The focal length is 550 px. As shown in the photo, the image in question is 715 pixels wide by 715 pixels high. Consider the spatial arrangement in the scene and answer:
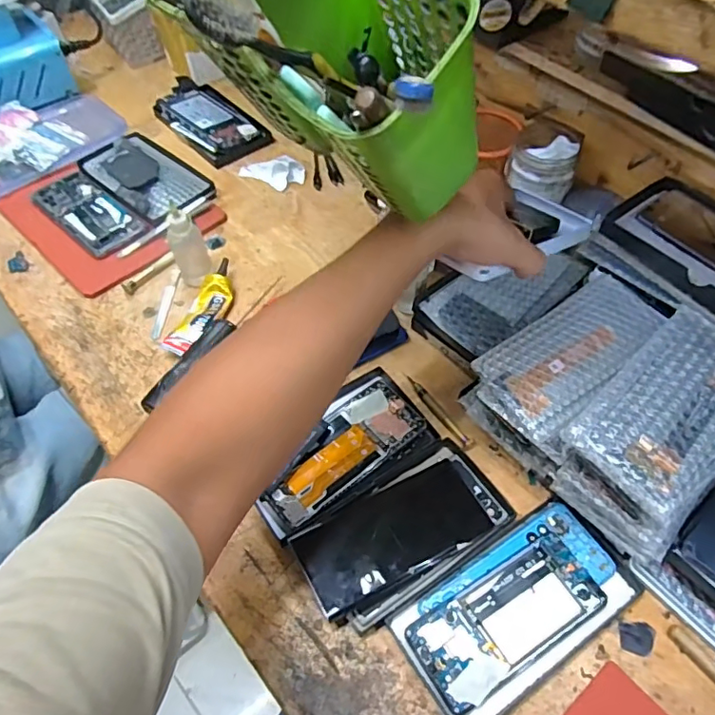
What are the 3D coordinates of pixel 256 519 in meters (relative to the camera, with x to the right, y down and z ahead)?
(-0.089, 0.146, 0.477)

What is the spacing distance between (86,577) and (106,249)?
0.523 metres

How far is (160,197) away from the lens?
2.325ft

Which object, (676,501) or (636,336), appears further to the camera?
(636,336)

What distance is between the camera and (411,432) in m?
0.507

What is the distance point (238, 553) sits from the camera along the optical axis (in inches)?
18.06

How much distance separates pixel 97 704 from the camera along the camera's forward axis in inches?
8.03

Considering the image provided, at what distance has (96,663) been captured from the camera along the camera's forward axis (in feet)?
0.683

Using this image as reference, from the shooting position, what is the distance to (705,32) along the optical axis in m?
0.176

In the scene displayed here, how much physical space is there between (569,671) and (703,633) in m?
0.111

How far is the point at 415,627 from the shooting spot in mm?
407

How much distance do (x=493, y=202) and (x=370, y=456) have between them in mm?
241

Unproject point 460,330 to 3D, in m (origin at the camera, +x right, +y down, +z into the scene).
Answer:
(0.102, -0.024, 0.538)

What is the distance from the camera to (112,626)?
0.220m

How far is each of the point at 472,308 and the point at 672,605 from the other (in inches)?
12.28

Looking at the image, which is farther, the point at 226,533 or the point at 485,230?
the point at 485,230

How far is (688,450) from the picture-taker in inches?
15.11

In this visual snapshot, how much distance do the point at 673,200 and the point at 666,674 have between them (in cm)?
41.6

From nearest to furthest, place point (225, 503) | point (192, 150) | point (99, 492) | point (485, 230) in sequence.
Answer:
point (99, 492) < point (225, 503) < point (485, 230) < point (192, 150)

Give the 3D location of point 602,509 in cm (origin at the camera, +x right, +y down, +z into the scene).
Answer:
(19.5, 12.2, 41.8)

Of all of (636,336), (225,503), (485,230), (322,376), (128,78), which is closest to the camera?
(225,503)

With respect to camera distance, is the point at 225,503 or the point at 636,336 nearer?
the point at 225,503

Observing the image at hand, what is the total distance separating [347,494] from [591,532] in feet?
0.697
